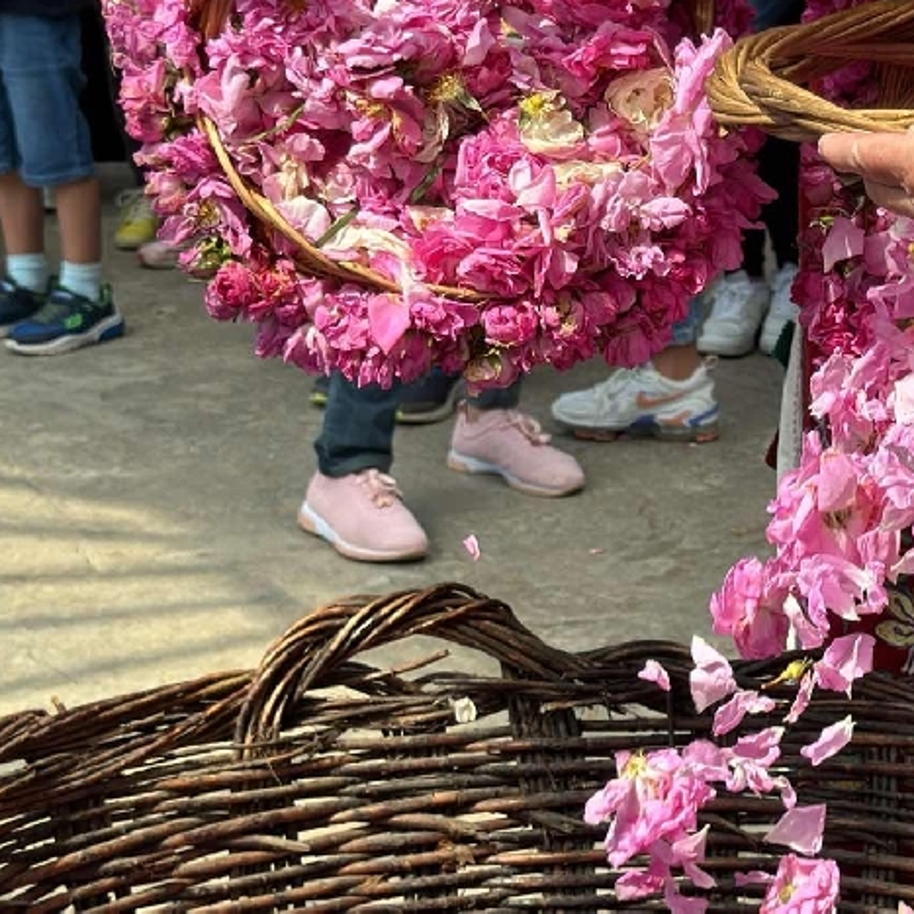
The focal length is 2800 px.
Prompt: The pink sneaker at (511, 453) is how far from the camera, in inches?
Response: 158.5 in

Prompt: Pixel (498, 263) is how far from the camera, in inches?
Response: 85.6 in

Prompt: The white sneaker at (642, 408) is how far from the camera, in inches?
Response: 166.6 in

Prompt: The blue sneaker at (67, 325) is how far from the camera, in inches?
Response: 182.5 in

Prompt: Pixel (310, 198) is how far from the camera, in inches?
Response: 87.6 in

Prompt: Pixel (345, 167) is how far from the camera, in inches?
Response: 87.8 in

